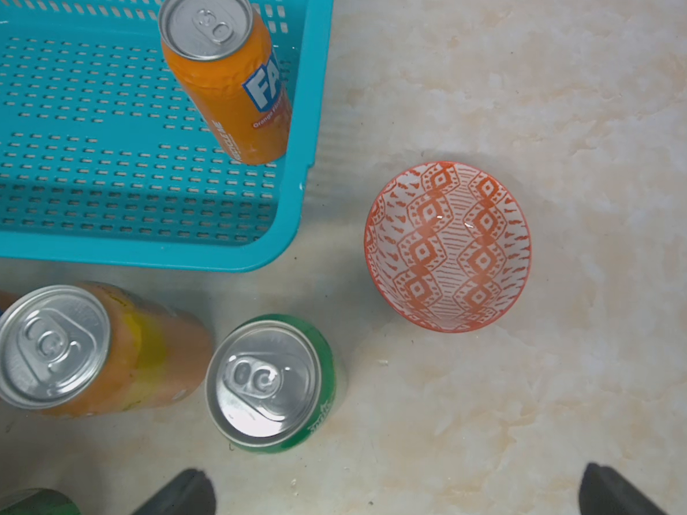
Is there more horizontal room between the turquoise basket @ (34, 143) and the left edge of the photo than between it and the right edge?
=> no
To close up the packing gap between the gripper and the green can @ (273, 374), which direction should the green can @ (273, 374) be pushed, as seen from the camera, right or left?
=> right
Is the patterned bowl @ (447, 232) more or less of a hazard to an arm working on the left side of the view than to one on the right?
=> less
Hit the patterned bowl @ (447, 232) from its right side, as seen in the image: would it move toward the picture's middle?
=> yes
